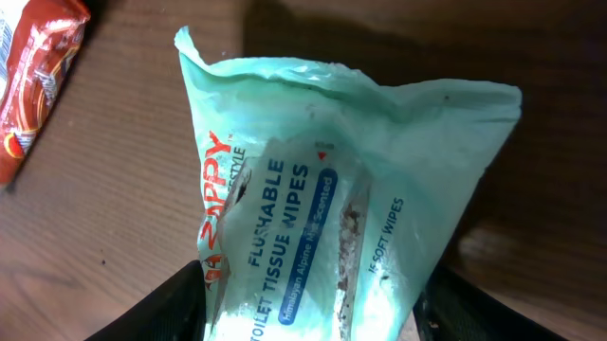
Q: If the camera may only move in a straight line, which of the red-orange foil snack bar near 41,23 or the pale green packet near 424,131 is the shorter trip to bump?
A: The pale green packet.
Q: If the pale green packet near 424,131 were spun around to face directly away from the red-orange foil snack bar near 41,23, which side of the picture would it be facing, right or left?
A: Right.
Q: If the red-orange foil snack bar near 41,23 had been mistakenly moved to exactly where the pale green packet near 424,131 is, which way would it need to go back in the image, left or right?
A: Left.
